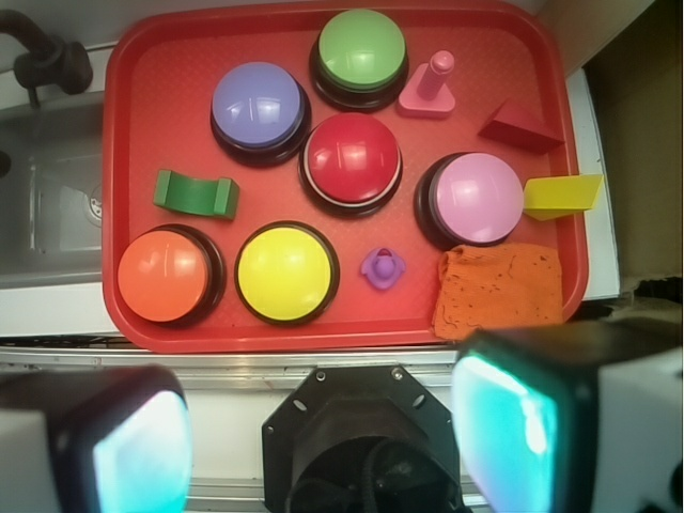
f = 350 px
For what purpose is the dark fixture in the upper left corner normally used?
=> It is a tap, which is normally used to dispense water into a sink.
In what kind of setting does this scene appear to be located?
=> A countertop beside a sink
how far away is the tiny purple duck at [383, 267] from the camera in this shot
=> 27.8 cm
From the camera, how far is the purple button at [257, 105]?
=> 27.0 cm
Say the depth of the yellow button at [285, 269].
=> 26.6 cm
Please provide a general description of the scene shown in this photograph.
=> A red tray holds six domed push buttons in various colours, along with several small blocks, a small purple toy and a folded orange cloth. Part of a grey sink with a dark tap is visible to the left. The dark parts of a gripper, with glowing blue-green areas, appear along the lower edge.
